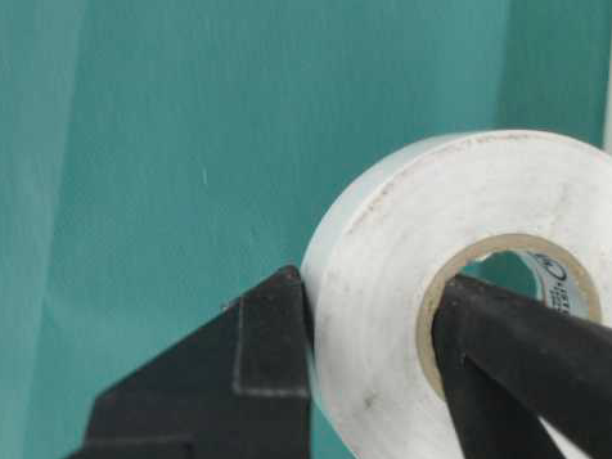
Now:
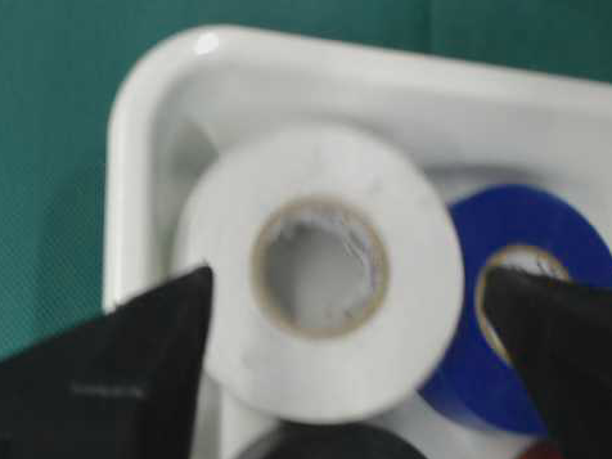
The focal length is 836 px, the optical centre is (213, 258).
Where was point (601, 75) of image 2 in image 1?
out of view
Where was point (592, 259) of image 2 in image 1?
out of view
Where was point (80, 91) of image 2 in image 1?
out of view
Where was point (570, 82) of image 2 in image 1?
out of view
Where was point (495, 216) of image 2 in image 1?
out of view
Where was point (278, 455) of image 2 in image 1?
out of view
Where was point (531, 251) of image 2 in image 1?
out of view
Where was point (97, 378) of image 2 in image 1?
on the gripper
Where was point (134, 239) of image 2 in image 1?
out of view
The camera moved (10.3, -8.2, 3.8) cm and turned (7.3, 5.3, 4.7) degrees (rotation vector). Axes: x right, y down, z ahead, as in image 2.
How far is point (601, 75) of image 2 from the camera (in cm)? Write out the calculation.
In image 1: out of view, so can't triangulate
Depth by eye ≈ 30.1 cm
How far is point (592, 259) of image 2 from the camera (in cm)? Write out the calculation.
In image 1: out of view, so can't triangulate
Depth by eye ≈ 25.3 cm
